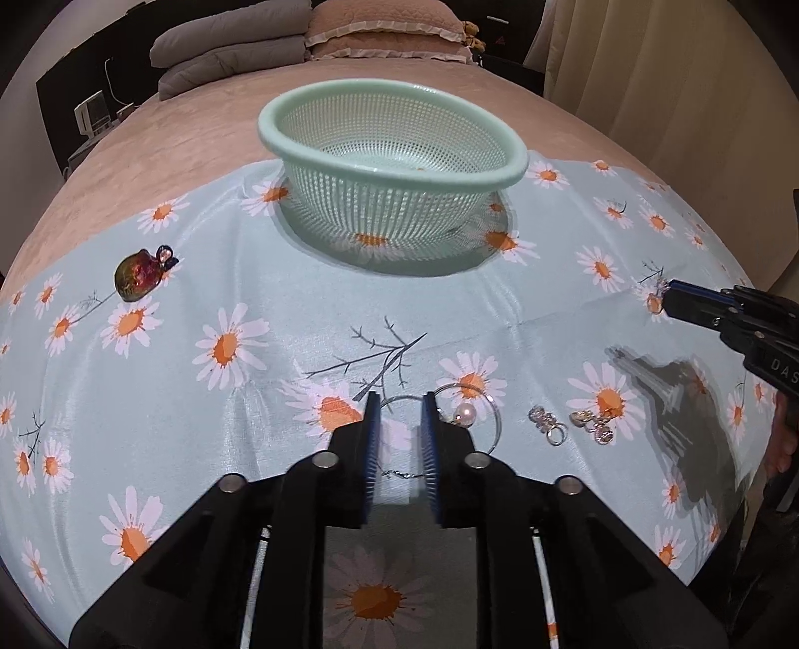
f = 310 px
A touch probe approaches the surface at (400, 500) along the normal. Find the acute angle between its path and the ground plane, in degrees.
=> 90°.
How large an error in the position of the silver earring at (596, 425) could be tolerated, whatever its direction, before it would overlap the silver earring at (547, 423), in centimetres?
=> 0.9 centimetres.
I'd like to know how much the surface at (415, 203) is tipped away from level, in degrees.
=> 65°.
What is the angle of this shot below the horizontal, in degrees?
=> 56°.
